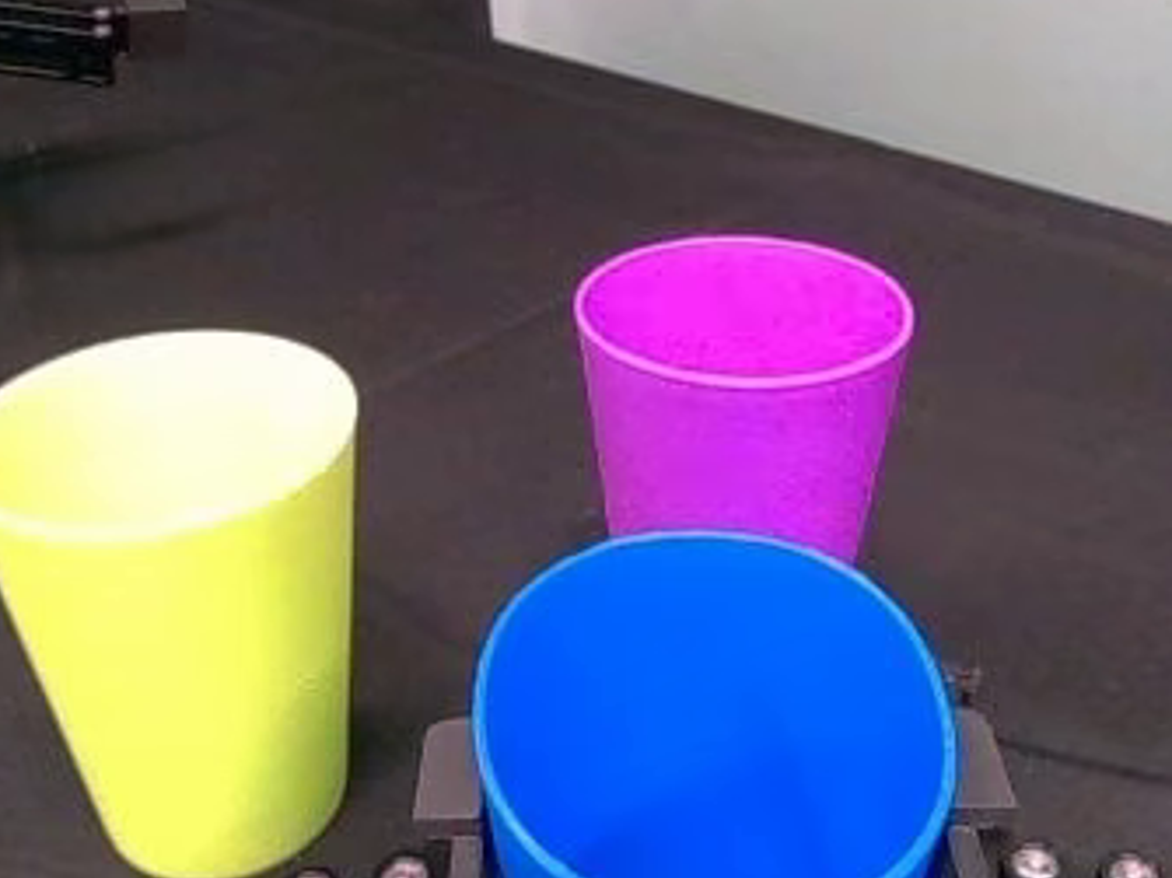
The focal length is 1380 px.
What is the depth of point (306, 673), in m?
0.226
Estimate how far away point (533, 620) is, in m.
0.175
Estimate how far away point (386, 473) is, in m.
0.357
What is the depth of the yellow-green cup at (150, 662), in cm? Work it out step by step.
Real span ≈ 9.4 cm
Edge pixels: (150, 334), (150, 872)
Apparent span = 872 - 334 = 538 px
Depth = focal length * real span / apparent span = 1380 * 9.4 / 538 = 24.1 cm
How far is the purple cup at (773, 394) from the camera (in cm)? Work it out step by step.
Real span ≈ 5.6 cm
Edge pixels: (587, 372), (893, 409)
Apparent span = sqrt((893 - 587)^2 + (409 - 372)^2) = 308 px
Depth = focal length * real span / apparent span = 1380 * 5.6 / 308 = 25.1 cm
